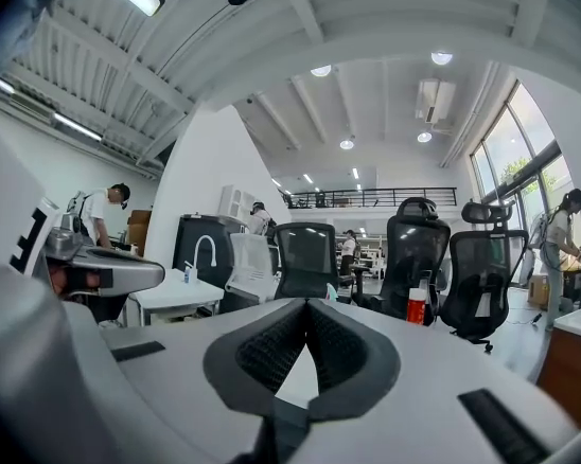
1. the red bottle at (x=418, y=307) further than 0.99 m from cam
No
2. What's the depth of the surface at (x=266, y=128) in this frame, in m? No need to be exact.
5.8
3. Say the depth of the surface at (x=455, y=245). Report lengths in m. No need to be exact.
0.6
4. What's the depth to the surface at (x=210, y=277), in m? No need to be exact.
1.4
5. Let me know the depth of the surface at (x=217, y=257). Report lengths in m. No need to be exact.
1.4
